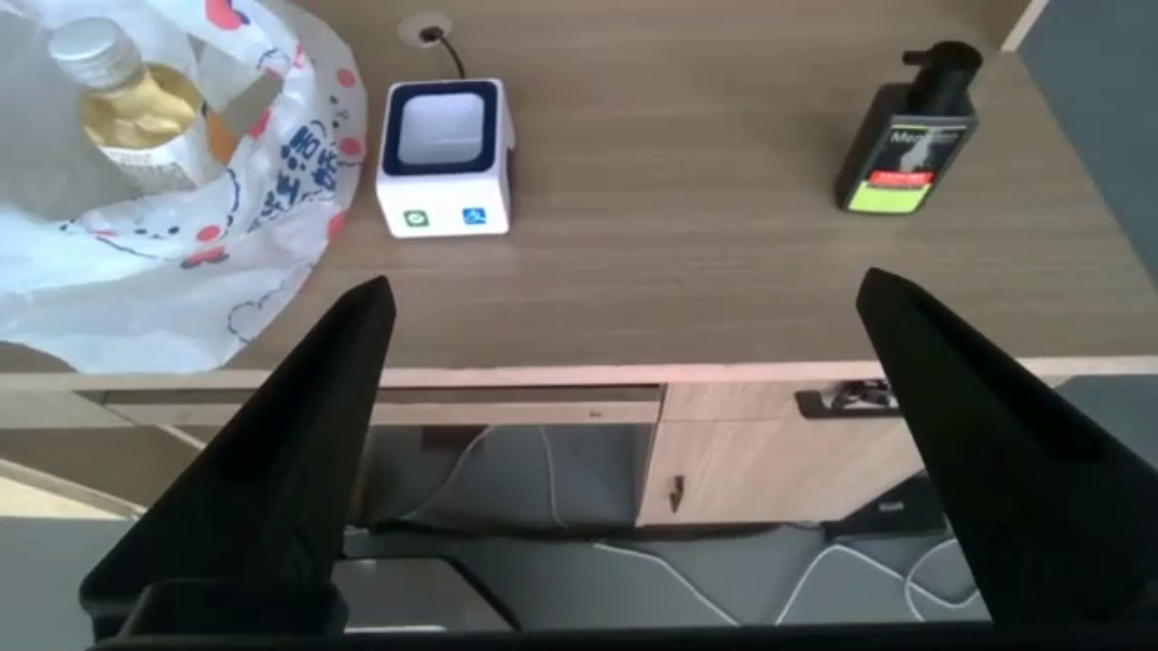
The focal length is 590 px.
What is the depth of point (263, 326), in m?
0.421
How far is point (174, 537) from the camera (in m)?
0.067
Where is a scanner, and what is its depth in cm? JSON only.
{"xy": [446, 161], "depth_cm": 43.7}
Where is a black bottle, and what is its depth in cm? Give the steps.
Position in the image: (912, 140)
Edges: (874, 213), (960, 41)
Apparent size = sqrt((960 - 874)^2 + (213 - 41)^2) = 192 px
Actual size ≈ 13.1 cm
Depth = focal length * actual size / apparent size = 590 * 13.1 / 192 = 40.3 cm
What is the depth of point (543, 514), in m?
1.040
